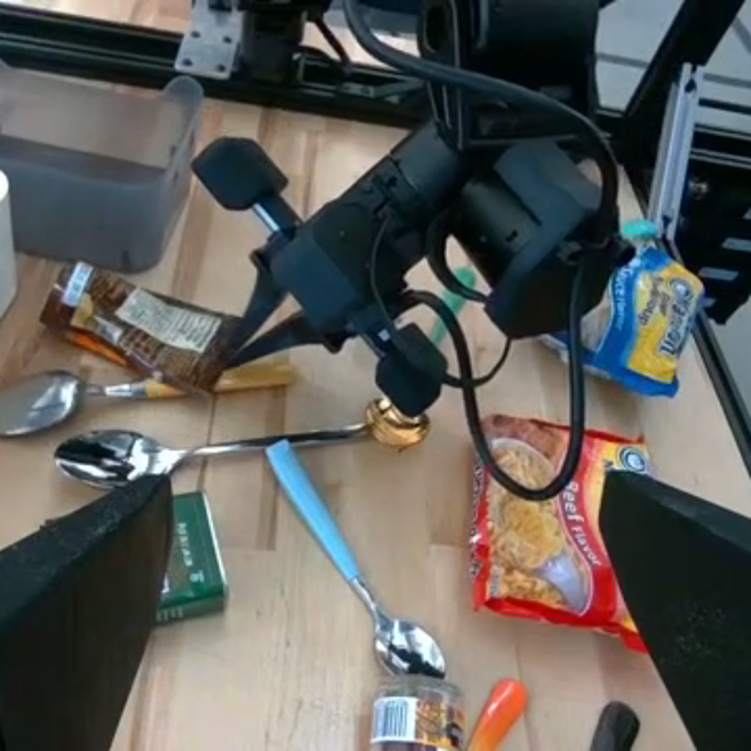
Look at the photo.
What about the packet at 140,330, within 18 cm of the jaw tips?
No
In a straight line, how far is the grey plastic bin at 107,199 from the fingertips?
38.9 cm
